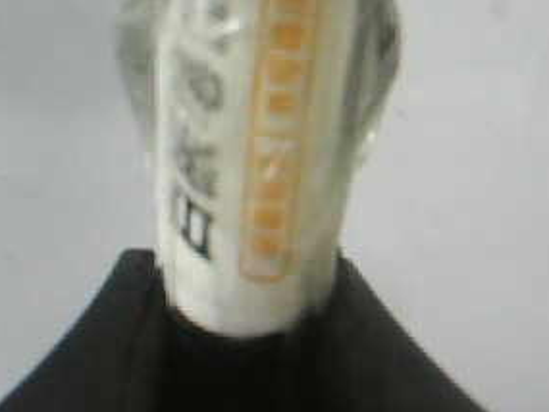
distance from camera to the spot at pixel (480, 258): 21.8cm.
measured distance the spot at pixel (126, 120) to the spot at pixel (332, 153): 8.4cm.
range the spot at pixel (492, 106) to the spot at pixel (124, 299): 9.3cm.
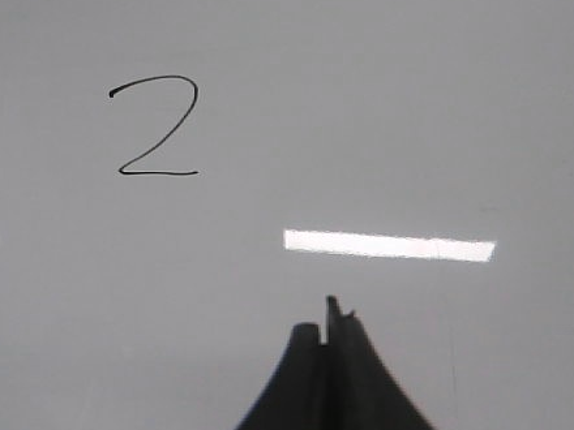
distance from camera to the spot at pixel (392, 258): 37.1cm.
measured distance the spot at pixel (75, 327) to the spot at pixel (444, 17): 28.6cm.
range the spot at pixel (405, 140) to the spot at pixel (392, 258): 7.1cm.
